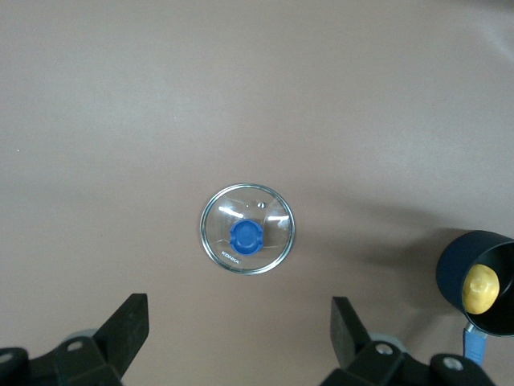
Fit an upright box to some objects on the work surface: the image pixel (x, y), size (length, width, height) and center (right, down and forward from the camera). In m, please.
- glass pot lid: [248, 229]; [0.171, 0.164, 0.064]; [-0.017, 0.073, 0.546] m

